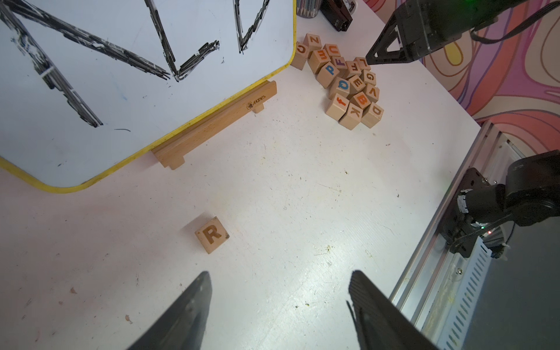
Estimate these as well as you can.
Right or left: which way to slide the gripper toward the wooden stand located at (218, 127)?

It's left for the wooden stand.

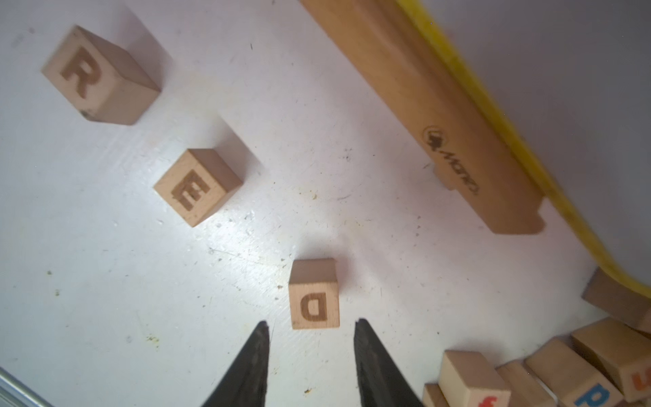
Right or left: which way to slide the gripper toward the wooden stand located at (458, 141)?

It's right for the wooden stand located at (458, 141).

